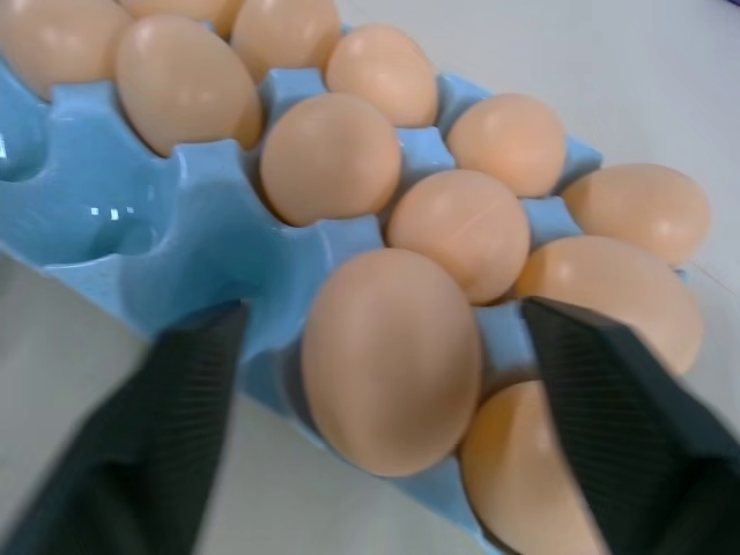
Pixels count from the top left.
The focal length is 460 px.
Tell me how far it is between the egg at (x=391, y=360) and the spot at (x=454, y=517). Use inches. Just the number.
1.4
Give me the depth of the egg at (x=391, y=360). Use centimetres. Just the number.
9.9
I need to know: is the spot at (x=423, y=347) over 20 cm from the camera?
No.
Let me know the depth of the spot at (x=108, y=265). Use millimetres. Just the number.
109
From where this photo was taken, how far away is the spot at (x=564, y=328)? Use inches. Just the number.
3.2
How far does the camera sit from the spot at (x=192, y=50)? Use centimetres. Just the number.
14.0
